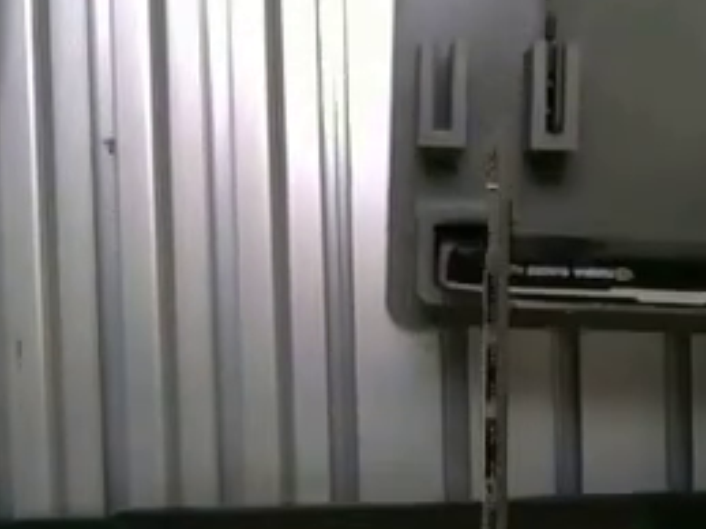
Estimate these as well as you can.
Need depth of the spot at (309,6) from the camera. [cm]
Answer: 37.4
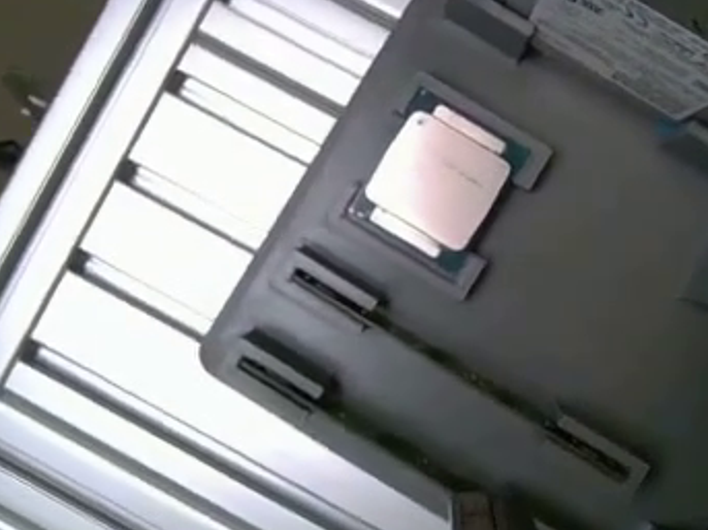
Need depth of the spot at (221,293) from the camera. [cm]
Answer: 32.0
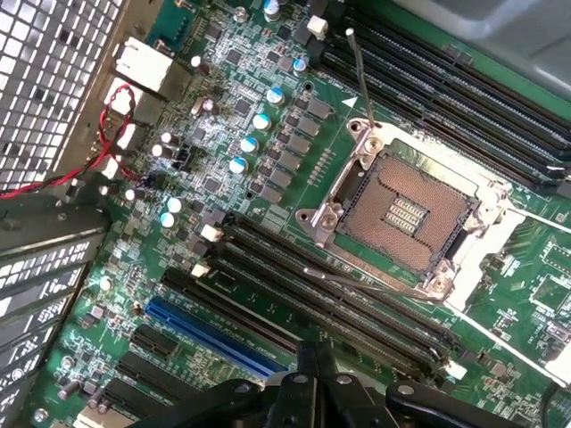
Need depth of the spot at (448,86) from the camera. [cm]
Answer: 18.1
